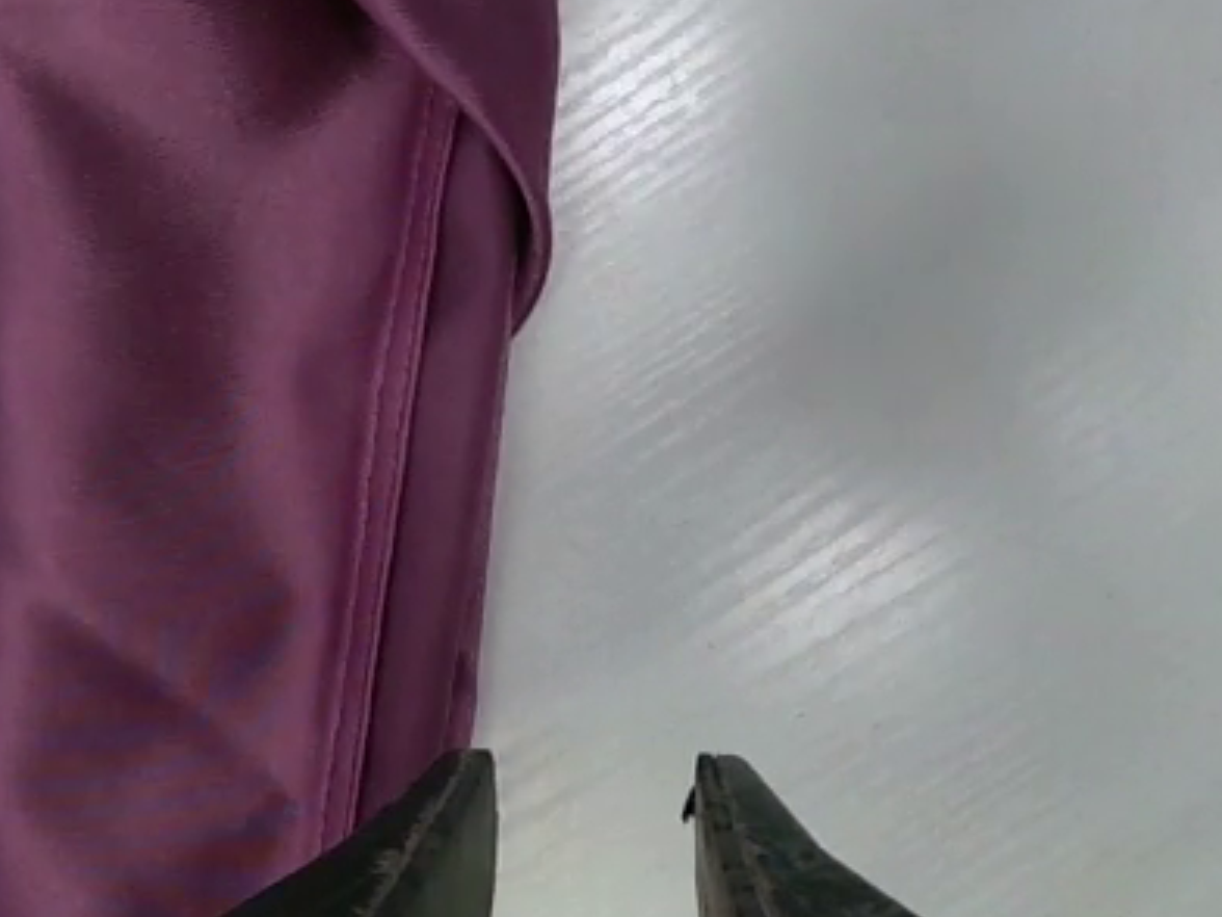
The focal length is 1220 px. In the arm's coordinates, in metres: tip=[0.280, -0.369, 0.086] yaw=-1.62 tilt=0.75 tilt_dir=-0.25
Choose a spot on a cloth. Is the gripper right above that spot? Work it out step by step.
Cloth: pixel (254, 101)
Spot straight below the gripper: (538, 667)
Offset right in the picture ≈ -0.041 m
Offset up in the picture ≈ 0.090 m
Picture right, in the arm's axes = (cos(yaw), sin(yaw)) = (cos(-1.62), sin(-1.62)) = (-0.049, -0.999)
Picture up, in the arm's axes = (-sin(yaw), cos(yaw)) = (0.999, -0.049)
Move = offset right · picture right + offset up · picture up = -0.041 · (-0.049, -0.999) + 0.090 · (0.999, -0.049) = (0.092, 0.037) m
Target = tip + move = (0.280, -0.369) + (0.092, 0.037) = (0.372, -0.332) m
Distance to move = √(0.092² + 0.037²) = 0.099 m
Lined up (within 0.02 m)? 0.099 ≥ 0.02, so no
